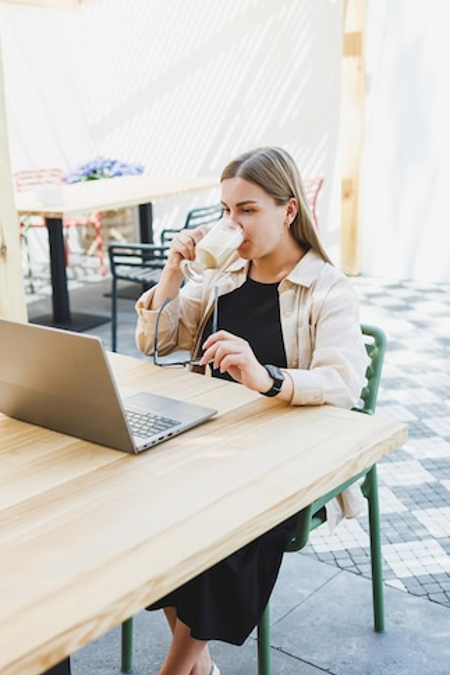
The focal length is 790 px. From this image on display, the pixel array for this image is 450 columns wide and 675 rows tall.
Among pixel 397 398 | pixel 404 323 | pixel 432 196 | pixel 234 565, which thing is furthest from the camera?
pixel 432 196

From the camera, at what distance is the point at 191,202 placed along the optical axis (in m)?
7.91

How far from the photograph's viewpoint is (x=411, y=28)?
5752 mm

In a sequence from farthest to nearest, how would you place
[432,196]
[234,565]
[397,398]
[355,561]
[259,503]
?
[432,196], [397,398], [355,561], [234,565], [259,503]

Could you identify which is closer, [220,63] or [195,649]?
[195,649]

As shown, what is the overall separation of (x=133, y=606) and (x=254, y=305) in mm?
1042

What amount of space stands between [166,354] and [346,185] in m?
4.57

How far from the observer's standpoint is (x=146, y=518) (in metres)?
1.10

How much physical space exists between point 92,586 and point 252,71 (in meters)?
6.70

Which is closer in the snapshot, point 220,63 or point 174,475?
point 174,475

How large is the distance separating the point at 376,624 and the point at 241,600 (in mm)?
725

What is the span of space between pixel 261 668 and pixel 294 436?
23.5 inches

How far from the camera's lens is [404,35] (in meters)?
5.80

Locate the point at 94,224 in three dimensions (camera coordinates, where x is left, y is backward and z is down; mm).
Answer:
(1160, -7021, -999)

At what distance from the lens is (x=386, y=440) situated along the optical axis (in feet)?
4.55

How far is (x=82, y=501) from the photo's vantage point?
3.79 feet

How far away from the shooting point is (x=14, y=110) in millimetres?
7537

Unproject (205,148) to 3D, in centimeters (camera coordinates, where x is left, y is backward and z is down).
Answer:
(19, -770, -183)

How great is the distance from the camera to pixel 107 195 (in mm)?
5480

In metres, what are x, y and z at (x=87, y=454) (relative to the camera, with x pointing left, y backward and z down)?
(0.23, -1.33, 0.20)

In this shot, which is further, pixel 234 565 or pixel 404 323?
pixel 404 323

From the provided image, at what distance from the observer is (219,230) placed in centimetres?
170

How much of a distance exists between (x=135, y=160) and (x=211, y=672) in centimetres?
712
